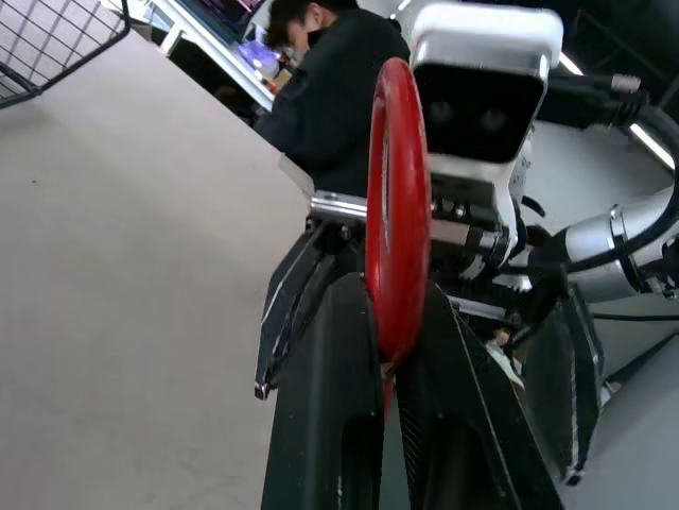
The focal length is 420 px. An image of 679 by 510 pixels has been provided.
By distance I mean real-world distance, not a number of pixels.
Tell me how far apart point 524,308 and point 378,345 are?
9.6 cm

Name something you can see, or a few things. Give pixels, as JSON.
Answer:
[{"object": "person", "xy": [328, 95]}]

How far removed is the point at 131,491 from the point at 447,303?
133 mm

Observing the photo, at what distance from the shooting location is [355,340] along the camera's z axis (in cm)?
6.6

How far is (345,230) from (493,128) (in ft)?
0.199

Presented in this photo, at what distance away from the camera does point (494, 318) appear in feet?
0.483

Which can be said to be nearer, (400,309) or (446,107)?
(400,309)

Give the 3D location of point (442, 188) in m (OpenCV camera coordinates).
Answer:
(0.037, -0.024, 0.150)

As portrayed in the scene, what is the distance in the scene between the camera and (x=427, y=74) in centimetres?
12.6

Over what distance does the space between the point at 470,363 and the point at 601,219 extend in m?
0.337

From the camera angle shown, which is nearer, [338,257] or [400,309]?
[400,309]

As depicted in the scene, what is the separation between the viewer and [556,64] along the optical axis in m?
0.118

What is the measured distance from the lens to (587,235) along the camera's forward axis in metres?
0.330

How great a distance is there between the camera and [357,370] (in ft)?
0.203

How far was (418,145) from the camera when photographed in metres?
0.063

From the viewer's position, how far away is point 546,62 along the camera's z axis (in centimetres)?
11.6

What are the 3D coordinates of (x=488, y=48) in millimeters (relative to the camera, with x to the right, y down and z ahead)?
(42, -59, 118)
